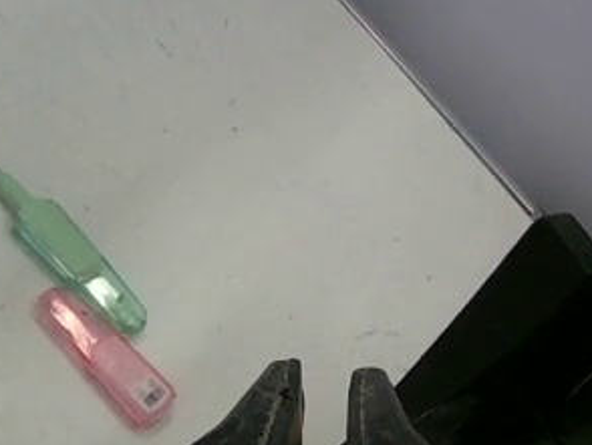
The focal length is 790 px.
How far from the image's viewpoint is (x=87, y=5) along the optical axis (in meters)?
0.521

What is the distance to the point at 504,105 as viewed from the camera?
2.327 feet

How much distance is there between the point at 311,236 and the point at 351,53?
18.9 centimetres

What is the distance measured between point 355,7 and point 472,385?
1.916ft

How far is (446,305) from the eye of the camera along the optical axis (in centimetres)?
57.0

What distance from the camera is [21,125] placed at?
17.89 inches

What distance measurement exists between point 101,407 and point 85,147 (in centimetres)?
15.4

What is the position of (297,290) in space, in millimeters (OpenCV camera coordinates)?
(1, 44, 502)

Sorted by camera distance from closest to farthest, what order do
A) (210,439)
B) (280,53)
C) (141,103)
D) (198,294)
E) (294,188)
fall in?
(210,439)
(198,294)
(141,103)
(294,188)
(280,53)

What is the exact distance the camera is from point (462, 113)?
73.3 centimetres

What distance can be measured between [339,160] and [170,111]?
0.130 metres

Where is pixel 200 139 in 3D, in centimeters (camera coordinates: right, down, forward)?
(-6.0, -5.2, 52.0)

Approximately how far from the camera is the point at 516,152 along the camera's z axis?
28.53 inches

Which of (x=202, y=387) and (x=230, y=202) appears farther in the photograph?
(x=230, y=202)

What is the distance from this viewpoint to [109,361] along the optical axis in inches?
15.77

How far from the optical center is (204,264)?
18.66 inches

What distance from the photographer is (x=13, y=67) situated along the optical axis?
470 mm

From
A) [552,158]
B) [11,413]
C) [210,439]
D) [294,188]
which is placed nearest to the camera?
[210,439]

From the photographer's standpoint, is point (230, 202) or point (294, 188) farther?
point (294, 188)

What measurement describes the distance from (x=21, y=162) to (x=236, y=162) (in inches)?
5.42

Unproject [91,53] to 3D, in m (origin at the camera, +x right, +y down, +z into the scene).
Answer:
(-0.124, -0.102, 0.505)

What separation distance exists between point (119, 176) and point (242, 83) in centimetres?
13.2

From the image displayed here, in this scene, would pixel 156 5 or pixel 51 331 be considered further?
pixel 156 5
